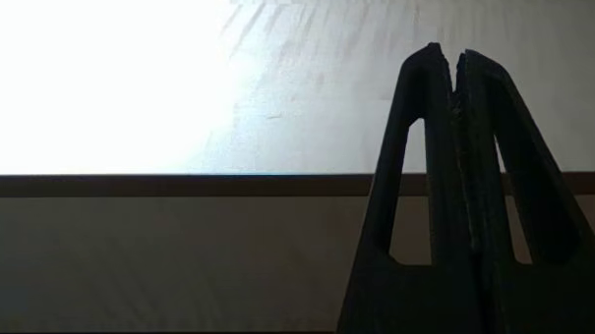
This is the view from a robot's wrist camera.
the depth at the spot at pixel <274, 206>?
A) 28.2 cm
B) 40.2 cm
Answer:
B
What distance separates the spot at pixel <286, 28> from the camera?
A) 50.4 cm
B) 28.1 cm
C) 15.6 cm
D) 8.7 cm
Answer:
A
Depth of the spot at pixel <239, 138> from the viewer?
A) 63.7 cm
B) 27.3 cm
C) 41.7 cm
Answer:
C
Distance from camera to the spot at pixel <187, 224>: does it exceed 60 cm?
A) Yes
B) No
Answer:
B
